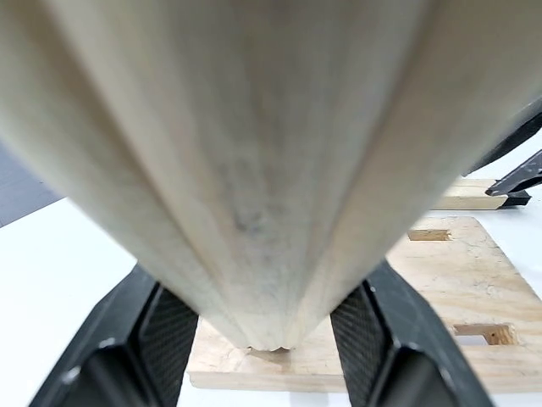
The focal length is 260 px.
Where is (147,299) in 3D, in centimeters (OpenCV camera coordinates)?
(-2.9, 1.9, 6.0)

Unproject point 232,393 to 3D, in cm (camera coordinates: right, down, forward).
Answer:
(-2.0, 9.4, 13.7)

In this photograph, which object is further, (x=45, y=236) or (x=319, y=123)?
(x=45, y=236)

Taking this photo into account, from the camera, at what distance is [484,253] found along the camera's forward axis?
0.191 meters

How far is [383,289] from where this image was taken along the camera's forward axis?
61 millimetres

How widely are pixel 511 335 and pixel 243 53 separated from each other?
8.21 inches

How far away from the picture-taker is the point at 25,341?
18.3cm

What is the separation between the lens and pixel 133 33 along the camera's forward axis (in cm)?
3.1

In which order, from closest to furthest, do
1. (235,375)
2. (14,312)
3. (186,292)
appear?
(186,292), (235,375), (14,312)

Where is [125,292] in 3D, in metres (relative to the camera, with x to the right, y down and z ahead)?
(-0.035, 0.018, 0.061)

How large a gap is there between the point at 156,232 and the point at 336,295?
4.6cm

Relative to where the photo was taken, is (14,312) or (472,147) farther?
(14,312)

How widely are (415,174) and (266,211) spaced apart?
2.6 centimetres

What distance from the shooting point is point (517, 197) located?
0.890 ft

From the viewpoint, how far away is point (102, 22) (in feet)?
0.102

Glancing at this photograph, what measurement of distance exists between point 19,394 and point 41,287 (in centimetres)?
8.9

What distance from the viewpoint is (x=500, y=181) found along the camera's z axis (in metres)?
0.265

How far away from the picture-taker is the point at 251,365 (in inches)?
5.05

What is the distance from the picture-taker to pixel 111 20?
1.22 inches

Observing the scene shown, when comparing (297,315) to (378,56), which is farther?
(297,315)

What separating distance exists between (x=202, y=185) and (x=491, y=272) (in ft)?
0.719

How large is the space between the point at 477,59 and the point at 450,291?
6.94 inches

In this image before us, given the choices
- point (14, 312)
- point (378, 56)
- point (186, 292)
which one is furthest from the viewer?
point (14, 312)
